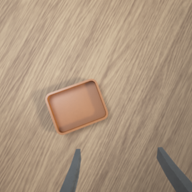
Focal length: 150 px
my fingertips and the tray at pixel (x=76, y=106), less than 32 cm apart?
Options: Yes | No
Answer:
Yes
